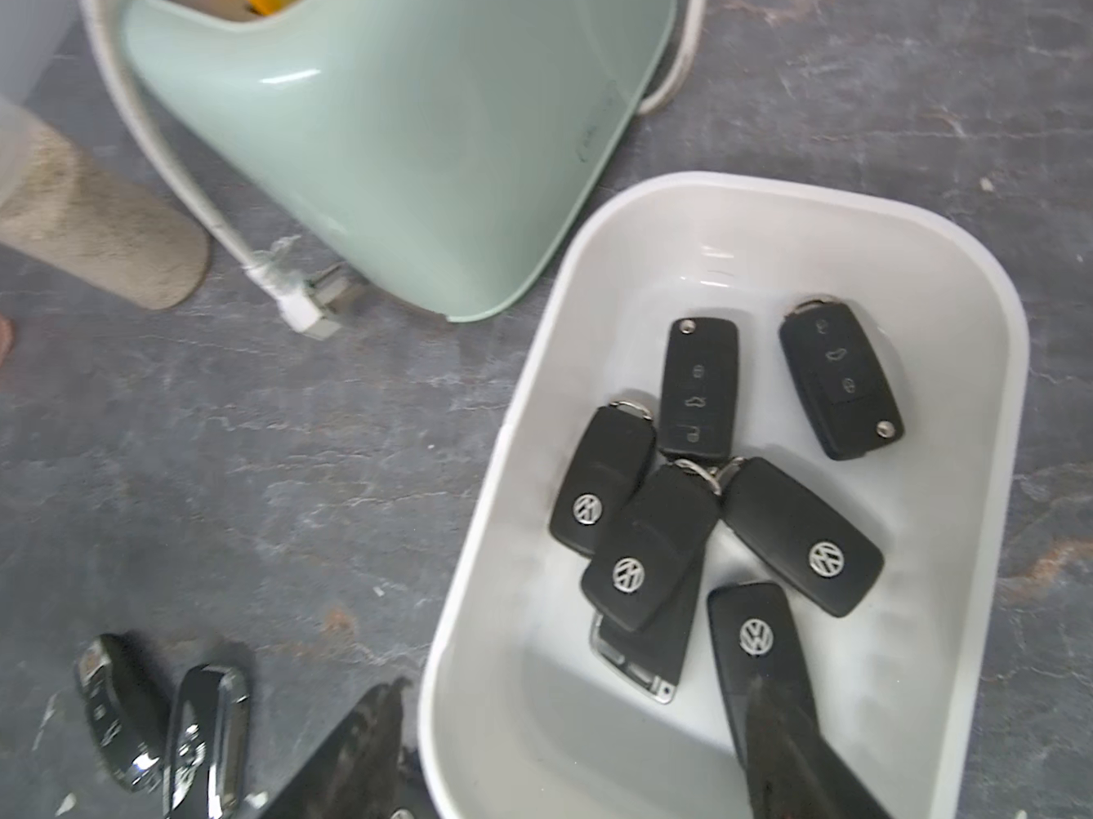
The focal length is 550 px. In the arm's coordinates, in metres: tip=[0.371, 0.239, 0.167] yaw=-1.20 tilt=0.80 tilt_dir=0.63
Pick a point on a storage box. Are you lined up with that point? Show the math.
Storage box: pixel (992, 405)
Spot straight below the gripper: (663, 622)
Gap right in the picture ≈ 0.115 m
Gap up in the picture ≈ 0.069 m
Picture right, in the arm's axes = (cos(yaw), sin(yaw)) = (cos(-1.20), sin(-1.20)) = (0.362, -0.932)
Picture up, in the arm's axes = (-sin(yaw), cos(yaw)) = (0.932, 0.362)
Move = gap right × picture right + gap up × picture up = 0.115 × (0.362, -0.932) + 0.069 × (0.932, 0.362) = (0.106, -0.082) m
New position = tip + move = (0.371, 0.239) + (0.106, -0.082) = (0.477, 0.157) m
Distance to move = √(0.106² + (-0.082)²) = 0.134 m
Lined up (within 0.02 m)? 0.134 ≥ 0.02, so no
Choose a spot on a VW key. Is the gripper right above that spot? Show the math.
VW key: pixel (756, 634)
Spot straight below the gripper: (663, 622)
Gap right in the picture ≈ 0.037 m
Gap up in the picture ≈ -0.004 m
Picture right, in the arm's axes = (cos(yaw), sin(yaw)) = (cos(-1.20), sin(-1.20)) = (0.362, -0.932)
Picture up, in the arm's axes = (-sin(yaw), cos(yaw)) = (0.932, 0.362)
Move = gap right × picture right + gap up × picture up = 0.037 × (0.362, -0.932) + (-0.004) × (0.932, 0.362) = (0.010, -0.036) m
New position = tip + move = (0.371, 0.239) + (0.010, -0.036) = (0.381, 0.203) m
Distance to move = √(0.010² + (-0.036)²) = 0.037 m
Lined up (within 0.02 m)? 0.037 ≥ 0.02, so no
